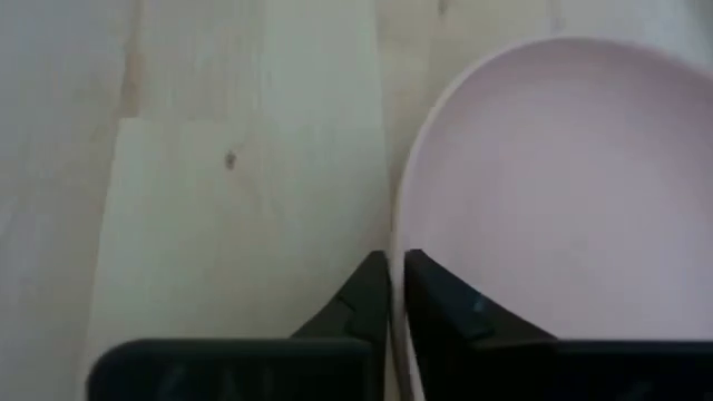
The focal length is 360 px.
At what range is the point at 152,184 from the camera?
0.113 metres

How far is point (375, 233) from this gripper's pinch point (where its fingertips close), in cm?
1.4

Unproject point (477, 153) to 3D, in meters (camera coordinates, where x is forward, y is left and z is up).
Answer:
(0.134, -0.045, 0.018)

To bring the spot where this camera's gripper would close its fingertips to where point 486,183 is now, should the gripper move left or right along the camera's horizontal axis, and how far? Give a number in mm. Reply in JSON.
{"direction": "right", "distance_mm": 37}

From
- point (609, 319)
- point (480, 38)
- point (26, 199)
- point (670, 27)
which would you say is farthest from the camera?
point (670, 27)

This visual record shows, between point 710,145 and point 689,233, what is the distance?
0.130 ft

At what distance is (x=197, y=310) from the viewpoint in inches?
4.13

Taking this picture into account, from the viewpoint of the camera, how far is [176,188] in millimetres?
114

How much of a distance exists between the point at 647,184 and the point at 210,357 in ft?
0.583

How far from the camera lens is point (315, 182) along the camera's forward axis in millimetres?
123

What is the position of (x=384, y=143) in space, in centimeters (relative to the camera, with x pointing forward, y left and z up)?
(13.1, -1.0, 2.1)

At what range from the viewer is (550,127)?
0.143m

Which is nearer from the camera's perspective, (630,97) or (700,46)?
(630,97)

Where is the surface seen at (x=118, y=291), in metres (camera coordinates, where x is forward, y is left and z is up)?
(0.102, 0.069, -0.026)

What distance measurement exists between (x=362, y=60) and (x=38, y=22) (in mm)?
112

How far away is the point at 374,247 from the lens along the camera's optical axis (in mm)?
119

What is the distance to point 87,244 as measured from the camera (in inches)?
4.12

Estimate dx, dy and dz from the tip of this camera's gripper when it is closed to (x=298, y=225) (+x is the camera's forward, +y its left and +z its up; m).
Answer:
(0.008, 0.030, 0.010)

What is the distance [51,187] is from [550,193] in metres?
0.171

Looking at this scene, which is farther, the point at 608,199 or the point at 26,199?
the point at 608,199

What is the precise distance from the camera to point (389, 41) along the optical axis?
0.478 feet

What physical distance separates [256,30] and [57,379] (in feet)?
0.410

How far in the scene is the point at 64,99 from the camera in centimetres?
11.4

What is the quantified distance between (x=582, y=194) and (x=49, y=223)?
0.184 meters

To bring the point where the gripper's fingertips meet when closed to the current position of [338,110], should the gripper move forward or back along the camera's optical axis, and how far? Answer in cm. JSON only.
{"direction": "forward", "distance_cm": 2.3}

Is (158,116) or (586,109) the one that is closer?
(158,116)

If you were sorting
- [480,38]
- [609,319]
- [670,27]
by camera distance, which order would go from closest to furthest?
[609,319], [480,38], [670,27]
